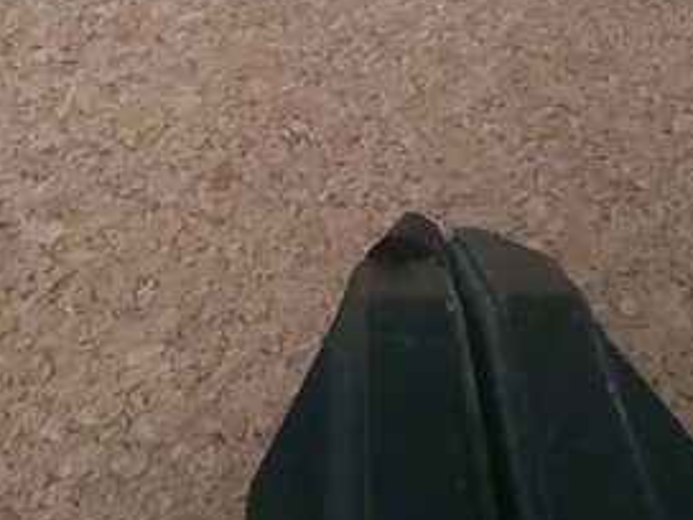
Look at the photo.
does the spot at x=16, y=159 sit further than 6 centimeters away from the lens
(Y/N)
Y
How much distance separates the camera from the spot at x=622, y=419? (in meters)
roughly 0.07 meters
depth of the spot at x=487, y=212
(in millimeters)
roughly 113 millimeters
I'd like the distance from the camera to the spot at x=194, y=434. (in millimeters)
roughly 101 millimeters
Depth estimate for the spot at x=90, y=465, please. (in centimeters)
roughly 10 centimeters
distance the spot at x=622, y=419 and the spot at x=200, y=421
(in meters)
roughly 0.05 meters
